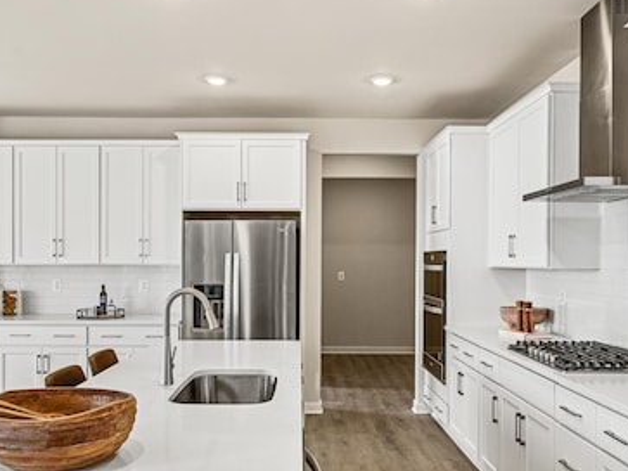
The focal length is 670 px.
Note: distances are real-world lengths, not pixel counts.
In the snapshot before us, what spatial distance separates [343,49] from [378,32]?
36cm

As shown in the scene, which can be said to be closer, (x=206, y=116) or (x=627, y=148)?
(x=627, y=148)

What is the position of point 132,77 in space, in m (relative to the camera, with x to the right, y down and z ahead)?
(-1.26, -1.10, 4.68)

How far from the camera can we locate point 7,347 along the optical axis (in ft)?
17.5

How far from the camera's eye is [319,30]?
12.2 ft

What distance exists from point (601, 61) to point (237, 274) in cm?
307

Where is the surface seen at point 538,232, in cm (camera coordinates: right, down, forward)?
(137, -1, 403)

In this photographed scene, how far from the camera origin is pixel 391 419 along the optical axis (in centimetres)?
569

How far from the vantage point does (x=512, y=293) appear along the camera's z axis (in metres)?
5.14

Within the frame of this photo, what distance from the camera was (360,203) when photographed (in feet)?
31.4

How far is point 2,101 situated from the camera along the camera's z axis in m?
5.45

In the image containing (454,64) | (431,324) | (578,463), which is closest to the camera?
(578,463)

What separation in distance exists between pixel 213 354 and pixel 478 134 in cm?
284

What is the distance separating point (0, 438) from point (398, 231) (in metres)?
8.39

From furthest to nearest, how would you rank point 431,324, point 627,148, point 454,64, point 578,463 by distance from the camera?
point 431,324
point 454,64
point 627,148
point 578,463

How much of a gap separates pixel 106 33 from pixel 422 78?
7.04ft

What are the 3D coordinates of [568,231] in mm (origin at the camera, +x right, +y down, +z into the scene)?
(1483, -24, 3873)

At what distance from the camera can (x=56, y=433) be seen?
1400mm

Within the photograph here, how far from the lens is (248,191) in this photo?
5.39m

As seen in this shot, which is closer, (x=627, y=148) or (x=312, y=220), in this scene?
(x=627, y=148)

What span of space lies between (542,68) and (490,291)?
5.53 ft

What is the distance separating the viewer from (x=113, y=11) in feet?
11.2

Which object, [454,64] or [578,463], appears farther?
[454,64]
